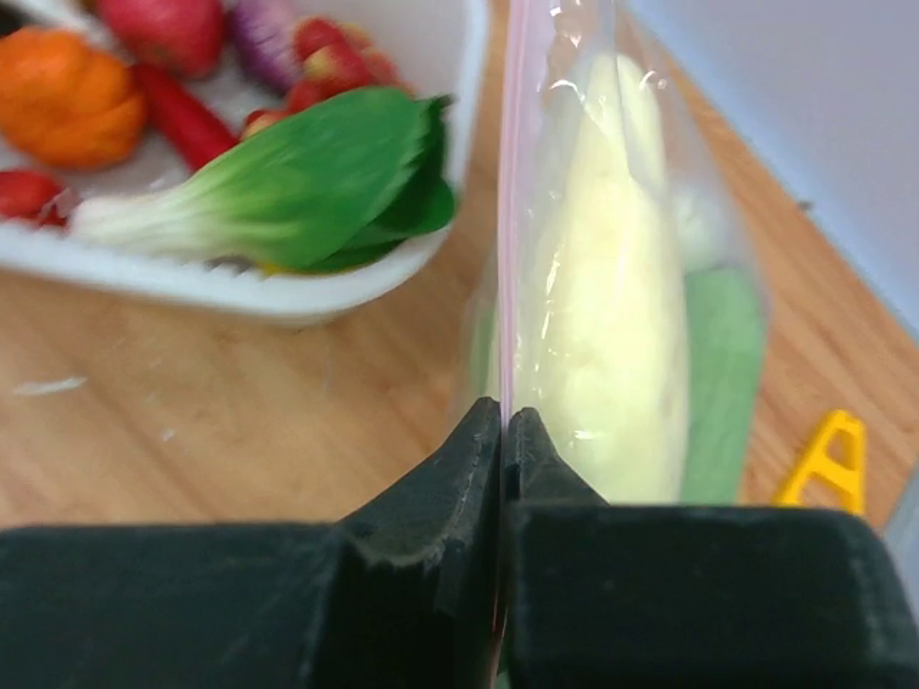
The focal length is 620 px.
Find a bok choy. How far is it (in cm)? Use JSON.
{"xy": [328, 185], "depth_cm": 29.9}
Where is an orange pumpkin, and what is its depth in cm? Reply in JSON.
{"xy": [56, 96], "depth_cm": 34.4}
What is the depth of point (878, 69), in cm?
53.2
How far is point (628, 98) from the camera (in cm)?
21.2
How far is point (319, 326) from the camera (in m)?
0.435
